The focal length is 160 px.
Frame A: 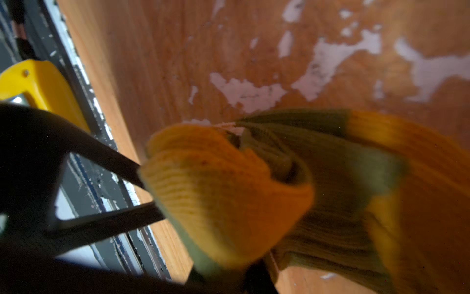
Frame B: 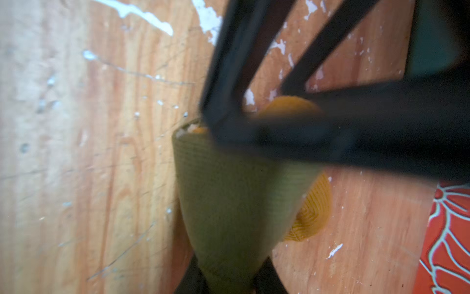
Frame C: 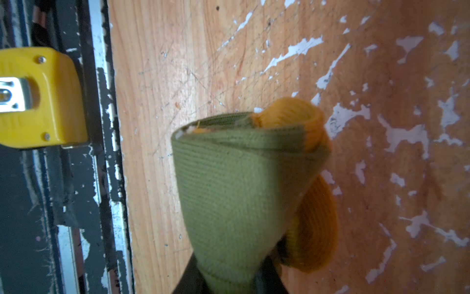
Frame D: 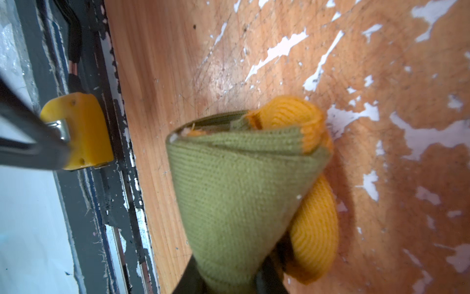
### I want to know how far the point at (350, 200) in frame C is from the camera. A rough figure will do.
I'd estimate 4 inches.

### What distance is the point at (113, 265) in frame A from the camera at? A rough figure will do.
The depth is 8 inches.

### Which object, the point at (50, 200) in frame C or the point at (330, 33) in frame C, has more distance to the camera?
the point at (50, 200) in frame C

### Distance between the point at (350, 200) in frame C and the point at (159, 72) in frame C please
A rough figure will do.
Looks like 6 inches.

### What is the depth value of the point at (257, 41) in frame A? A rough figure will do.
That's 3 inches.

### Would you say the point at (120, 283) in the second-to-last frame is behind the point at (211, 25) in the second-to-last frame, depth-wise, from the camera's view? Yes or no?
yes

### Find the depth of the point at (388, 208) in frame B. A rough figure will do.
Its depth is about 10 inches.

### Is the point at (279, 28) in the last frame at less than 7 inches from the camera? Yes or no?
yes

